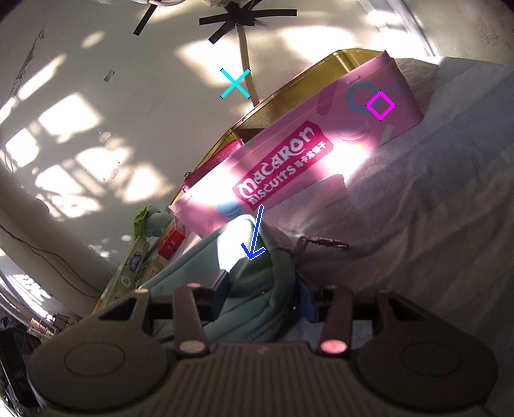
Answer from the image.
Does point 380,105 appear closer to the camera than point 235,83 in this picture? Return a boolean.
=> True
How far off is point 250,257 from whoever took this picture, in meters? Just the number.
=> 0.141
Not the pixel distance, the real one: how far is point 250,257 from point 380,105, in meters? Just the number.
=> 0.154
